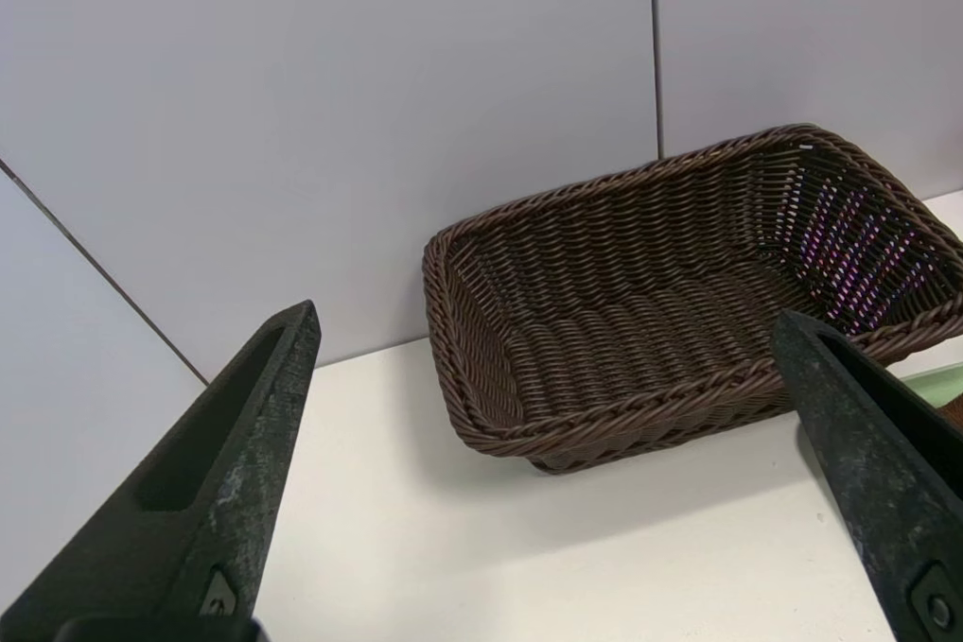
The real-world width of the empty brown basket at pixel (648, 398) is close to 0.189m.
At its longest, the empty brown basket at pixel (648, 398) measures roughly 0.297m.
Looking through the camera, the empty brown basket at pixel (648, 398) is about 0.310m away.
